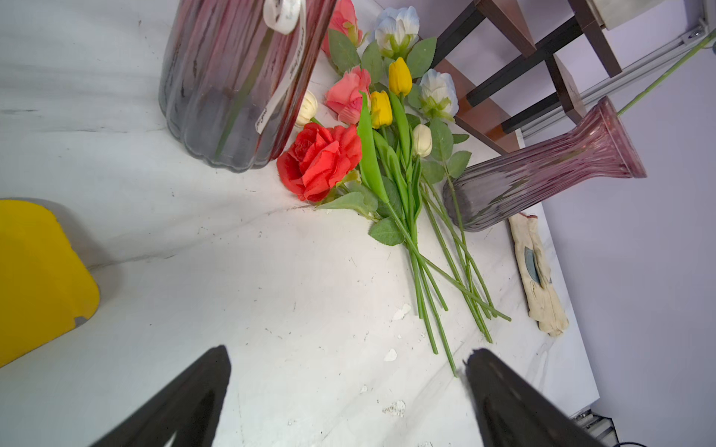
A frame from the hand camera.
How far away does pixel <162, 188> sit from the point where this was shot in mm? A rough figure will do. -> 197
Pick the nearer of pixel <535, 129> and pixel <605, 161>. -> pixel <605, 161>
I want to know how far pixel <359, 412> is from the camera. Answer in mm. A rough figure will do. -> 235
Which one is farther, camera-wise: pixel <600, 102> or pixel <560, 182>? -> pixel <560, 182>
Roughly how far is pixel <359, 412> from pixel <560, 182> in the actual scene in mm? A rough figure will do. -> 349
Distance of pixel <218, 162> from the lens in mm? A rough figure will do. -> 210
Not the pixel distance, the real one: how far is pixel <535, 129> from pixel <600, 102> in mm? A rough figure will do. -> 622
